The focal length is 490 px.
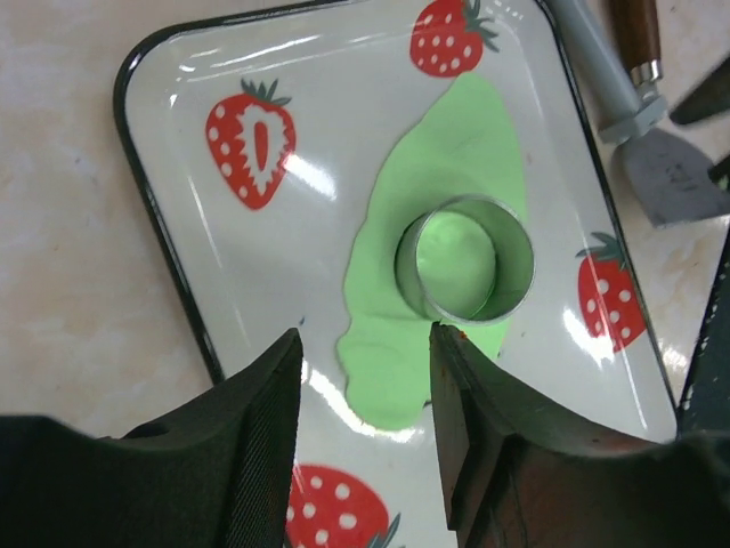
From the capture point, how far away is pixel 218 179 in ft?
0.83

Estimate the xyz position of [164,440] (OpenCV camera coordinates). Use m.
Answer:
(-0.027, 0.022, 0.066)

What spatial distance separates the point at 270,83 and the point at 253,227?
0.08 m

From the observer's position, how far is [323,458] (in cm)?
26.5

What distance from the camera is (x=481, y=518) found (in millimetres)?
89

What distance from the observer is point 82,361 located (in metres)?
0.23

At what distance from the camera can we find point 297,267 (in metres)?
0.26

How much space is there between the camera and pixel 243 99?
0.849 feet

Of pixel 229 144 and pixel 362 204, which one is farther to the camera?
pixel 362 204

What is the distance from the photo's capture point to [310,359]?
264mm

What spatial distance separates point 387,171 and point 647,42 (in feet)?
0.68

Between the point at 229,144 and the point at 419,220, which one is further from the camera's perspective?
the point at 419,220

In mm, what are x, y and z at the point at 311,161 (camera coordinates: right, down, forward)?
(-29, -61, 268)

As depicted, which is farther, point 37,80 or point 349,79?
point 349,79

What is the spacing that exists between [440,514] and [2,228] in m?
0.27

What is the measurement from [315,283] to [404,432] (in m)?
0.10

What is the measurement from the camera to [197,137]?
0.25 metres
